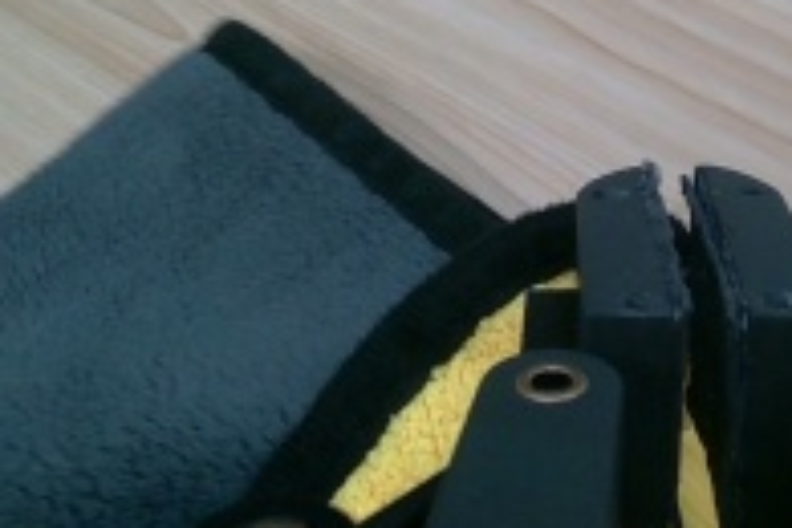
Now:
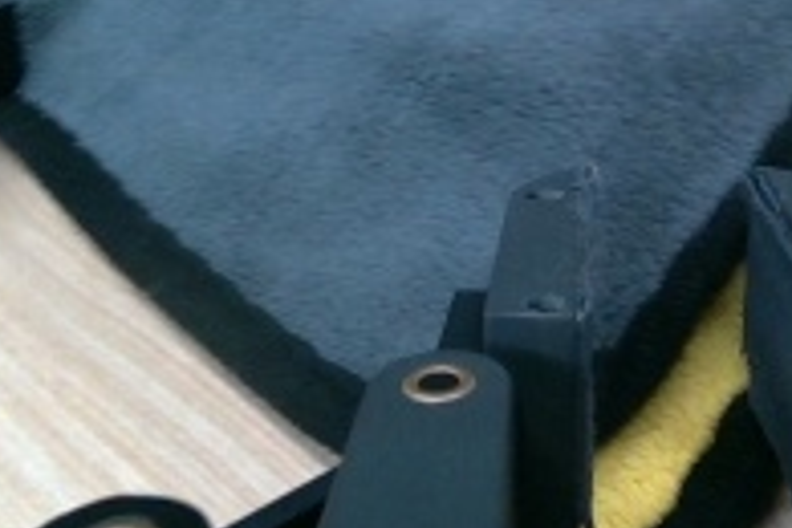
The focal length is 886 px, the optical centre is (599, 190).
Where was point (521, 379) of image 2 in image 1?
on the gripper
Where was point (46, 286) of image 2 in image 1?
out of view
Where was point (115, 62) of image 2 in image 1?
out of view
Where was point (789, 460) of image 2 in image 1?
on the gripper
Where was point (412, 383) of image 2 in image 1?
on the gripper
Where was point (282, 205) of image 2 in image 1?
out of view
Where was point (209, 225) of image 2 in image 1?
out of view
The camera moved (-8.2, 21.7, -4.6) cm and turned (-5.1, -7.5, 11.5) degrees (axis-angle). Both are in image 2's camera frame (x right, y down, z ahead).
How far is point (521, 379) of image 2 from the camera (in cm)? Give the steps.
In image 1: it moves with the camera, so can't triangulate
Estimated depth ≈ 7.3 cm
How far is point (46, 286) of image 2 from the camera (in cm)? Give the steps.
In image 1: out of view, so can't triangulate
Estimated depth ≈ 16.3 cm
